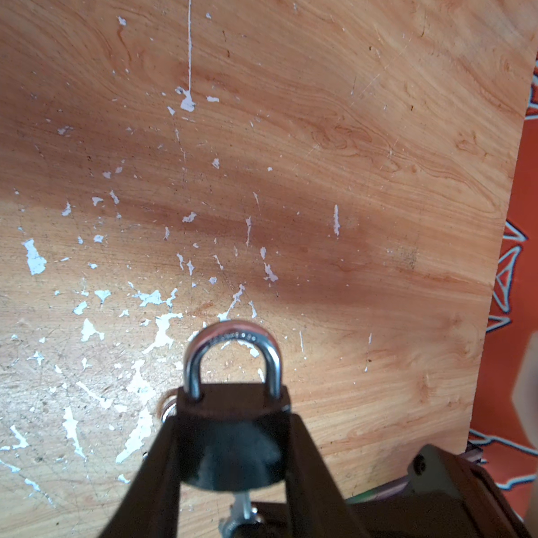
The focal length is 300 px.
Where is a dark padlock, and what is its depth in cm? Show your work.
Pixel: (233, 417)
Endpoints: (176, 405), (290, 405)
Size in pixels = 290 - 176 = 114 px
Actual size: about 3.2 cm
Depth = focal length * actual size / size in pixels = 300 * 3.2 / 114 = 8.4 cm
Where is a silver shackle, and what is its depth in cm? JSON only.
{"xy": [248, 331], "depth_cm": 7.7}
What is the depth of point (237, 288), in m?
0.25
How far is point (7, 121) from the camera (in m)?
0.17
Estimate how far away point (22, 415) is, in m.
0.19
